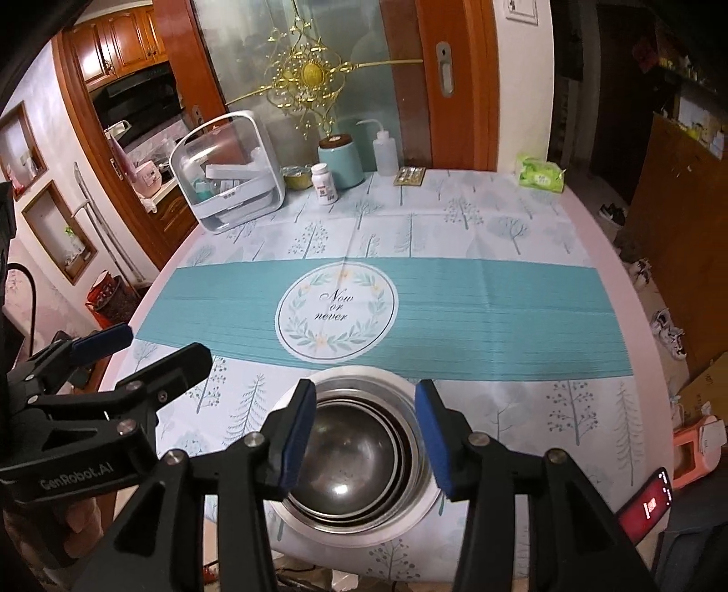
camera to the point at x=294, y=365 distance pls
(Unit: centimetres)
38.8 centimetres
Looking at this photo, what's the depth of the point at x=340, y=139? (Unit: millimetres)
603 millimetres
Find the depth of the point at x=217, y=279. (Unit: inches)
21.6 inches
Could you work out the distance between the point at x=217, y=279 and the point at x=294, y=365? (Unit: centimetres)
31.3 centimetres
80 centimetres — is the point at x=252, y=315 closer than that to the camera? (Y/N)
Y
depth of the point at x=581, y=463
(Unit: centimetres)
22.7 centimetres
